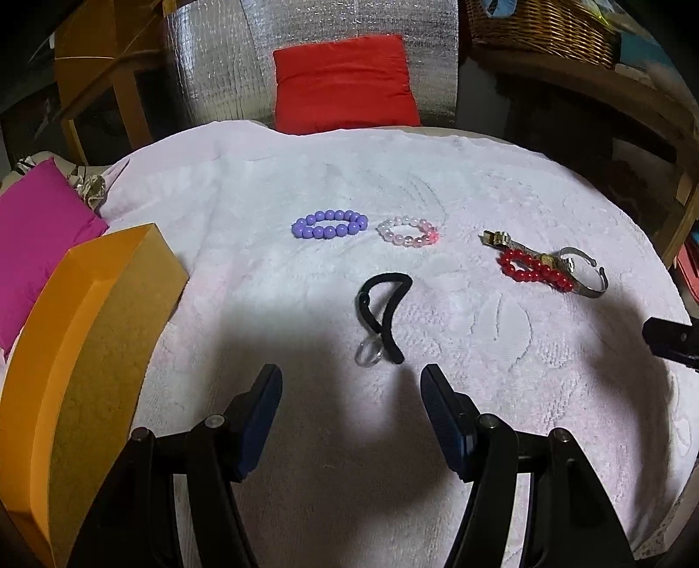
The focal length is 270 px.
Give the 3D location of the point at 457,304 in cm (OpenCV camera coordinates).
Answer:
(7.0, 0.3, 16.4)

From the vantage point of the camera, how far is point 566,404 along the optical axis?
0.367 ft

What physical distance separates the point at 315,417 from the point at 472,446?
83mm

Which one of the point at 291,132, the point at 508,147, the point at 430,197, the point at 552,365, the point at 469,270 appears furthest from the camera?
the point at 291,132

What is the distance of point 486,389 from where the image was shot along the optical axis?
12.7 centimetres

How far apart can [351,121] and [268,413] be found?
2.309 ft

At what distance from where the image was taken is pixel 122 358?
0.418 ft

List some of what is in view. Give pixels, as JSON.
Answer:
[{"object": "red bead bracelet", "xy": [534, 268]}, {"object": "small clear ring", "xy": [368, 351]}, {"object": "pale pink bead bracelet", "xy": [406, 232]}, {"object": "silver foil panel", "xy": [302, 23]}, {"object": "purple bead bracelet", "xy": [330, 224]}, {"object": "magenta cushion", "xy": [34, 245]}]

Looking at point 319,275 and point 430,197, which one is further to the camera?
point 430,197

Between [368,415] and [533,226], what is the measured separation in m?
0.244

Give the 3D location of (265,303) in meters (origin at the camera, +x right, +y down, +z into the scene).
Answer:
(-0.056, 0.002, 0.177)

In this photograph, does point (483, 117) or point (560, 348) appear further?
point (483, 117)

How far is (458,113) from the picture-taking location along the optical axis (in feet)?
2.441

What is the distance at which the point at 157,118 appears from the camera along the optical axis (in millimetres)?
600

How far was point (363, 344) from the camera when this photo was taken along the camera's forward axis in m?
0.152

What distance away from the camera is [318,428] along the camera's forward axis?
0.405 feet

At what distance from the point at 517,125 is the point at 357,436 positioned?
3.703 feet

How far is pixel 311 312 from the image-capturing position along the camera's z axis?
16.9cm
